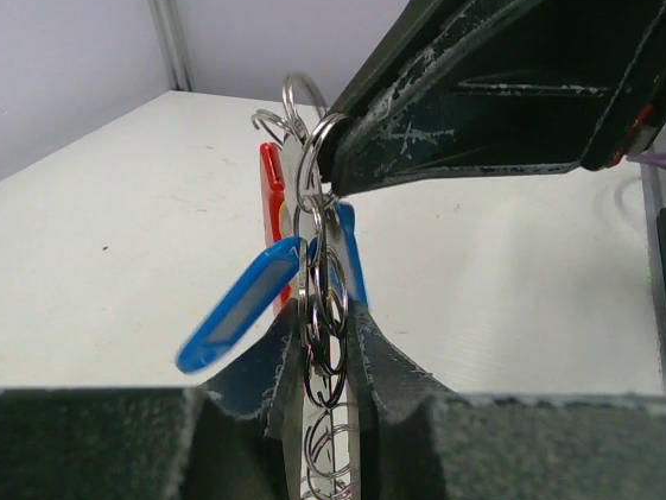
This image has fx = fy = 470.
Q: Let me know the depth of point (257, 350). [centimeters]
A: 9.9 centimeters
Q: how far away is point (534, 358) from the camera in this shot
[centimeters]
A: 31.8 centimeters
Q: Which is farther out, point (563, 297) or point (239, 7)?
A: point (239, 7)
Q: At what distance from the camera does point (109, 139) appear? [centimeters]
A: 64.7 centimeters
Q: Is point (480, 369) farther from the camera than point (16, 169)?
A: no
